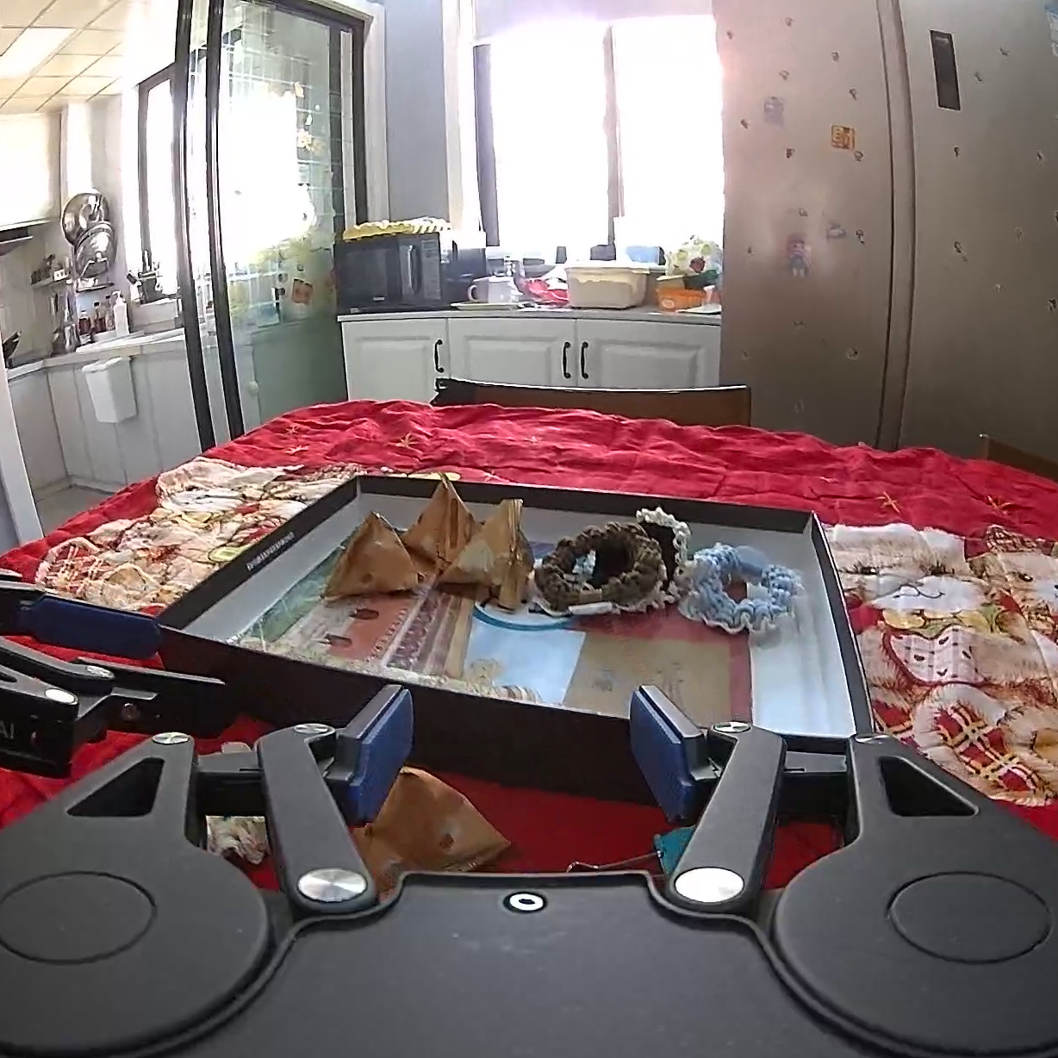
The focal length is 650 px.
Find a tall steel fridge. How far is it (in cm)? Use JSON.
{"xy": [907, 157], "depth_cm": 102.5}
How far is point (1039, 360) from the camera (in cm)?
106.0
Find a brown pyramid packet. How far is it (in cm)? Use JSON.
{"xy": [376, 562], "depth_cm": 35.2}
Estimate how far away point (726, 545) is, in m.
0.352
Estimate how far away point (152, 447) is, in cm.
258.1
